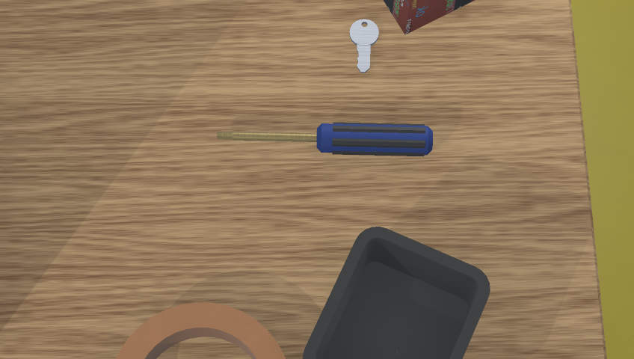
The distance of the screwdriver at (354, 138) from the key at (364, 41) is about 7.7 cm.
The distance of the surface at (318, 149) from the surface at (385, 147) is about 4.3 cm.
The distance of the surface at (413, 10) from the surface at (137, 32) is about 18.3 cm.
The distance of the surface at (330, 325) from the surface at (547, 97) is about 21.7 cm.
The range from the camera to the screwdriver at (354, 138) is 82.0 cm.
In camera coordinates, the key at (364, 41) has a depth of 86.1 cm.
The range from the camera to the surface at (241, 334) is 77.2 cm.
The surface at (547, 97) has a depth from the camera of 85.0 cm.
